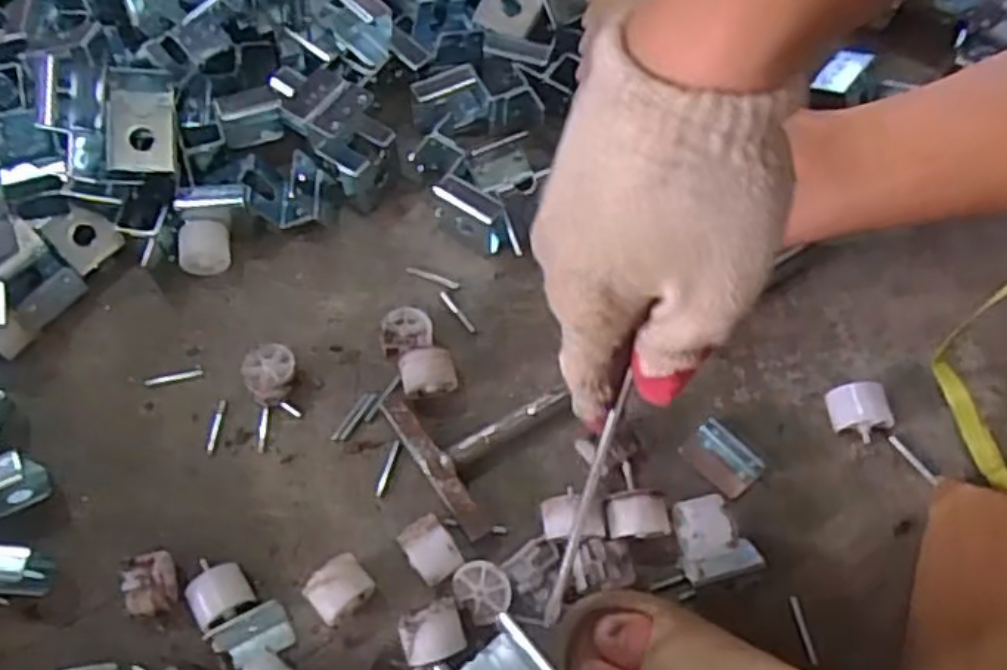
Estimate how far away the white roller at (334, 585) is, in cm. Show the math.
Opposite edges: (312, 608), (363, 567)
Real size ≈ 3.8 cm
Size in pixels = √((363 − 312)² + (608 − 567)²) = 65 px
Focal length ≈ 870 px
Depth = focal length × real size ÷ size in pixels = 870 × 3.8 ÷ 65 = 50.9 cm
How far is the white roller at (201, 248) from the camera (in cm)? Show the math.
Opposite edges: (204, 218), (204, 277)
Real size ≈ 4.2 cm
Size in pixels = 277 − 218 = 59 px
Depth = focal length × real size ÷ size in pixels = 870 × 4.2 ÷ 59 = 61.9 cm
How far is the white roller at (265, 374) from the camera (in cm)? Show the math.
Opposite edges: (270, 342), (270, 405)
Real size ≈ 4.1 cm
Size in pixels = 405 − 342 = 63 px
Depth = focal length × real size ÷ size in pixels = 870 × 4.1 ÷ 63 = 56.6 cm
